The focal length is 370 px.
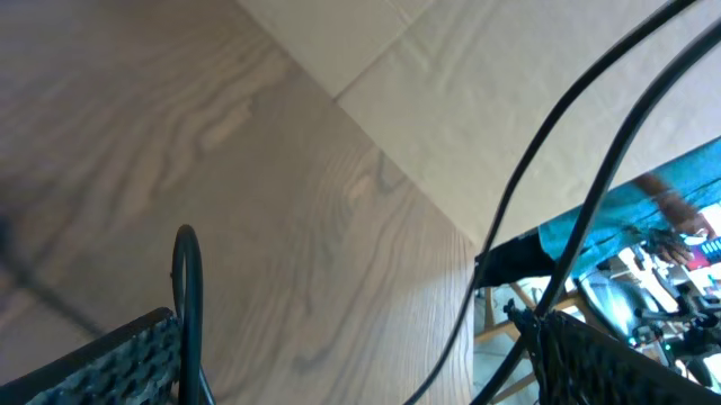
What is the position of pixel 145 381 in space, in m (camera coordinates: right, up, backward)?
(-0.047, -0.039, -0.078)

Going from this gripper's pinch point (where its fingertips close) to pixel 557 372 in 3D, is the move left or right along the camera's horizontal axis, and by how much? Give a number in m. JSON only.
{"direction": "right", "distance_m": 0.047}

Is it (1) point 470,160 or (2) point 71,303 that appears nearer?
(2) point 71,303

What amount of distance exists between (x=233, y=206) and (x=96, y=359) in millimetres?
308

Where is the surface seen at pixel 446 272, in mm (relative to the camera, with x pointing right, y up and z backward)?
(135, -113, -593)

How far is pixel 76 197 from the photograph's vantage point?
267 mm

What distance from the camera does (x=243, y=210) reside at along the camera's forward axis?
1.211 ft

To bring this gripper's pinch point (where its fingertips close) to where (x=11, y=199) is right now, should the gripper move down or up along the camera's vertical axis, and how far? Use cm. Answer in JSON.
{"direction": "up", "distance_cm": 3.6}

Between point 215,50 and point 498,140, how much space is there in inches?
16.88

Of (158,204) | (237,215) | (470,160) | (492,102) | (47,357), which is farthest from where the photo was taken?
(470,160)

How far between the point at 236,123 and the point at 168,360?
14.74 inches

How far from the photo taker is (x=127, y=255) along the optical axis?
0.273 metres

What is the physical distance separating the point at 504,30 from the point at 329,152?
0.285 m

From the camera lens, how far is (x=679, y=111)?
0.492 meters

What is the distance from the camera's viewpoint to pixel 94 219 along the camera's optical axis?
26.8cm

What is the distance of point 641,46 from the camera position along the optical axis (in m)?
0.456

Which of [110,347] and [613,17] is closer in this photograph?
[110,347]

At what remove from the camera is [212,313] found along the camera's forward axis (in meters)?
0.297

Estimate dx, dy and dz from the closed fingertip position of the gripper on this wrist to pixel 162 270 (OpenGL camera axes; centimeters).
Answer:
(-15.7, -2.0, -19.1)

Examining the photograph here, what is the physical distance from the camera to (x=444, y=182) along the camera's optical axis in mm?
651

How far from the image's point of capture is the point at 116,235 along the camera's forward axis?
0.900 feet

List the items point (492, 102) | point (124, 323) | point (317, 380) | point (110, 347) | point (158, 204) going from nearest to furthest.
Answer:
point (110, 347)
point (124, 323)
point (158, 204)
point (317, 380)
point (492, 102)

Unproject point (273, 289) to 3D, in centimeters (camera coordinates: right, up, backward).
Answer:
(-8.6, -8.3, -34.9)

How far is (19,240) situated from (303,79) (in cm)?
42.3

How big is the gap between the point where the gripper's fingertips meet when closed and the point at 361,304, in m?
0.338

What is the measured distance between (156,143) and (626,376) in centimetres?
37.1

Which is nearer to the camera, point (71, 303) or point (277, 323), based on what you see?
point (71, 303)
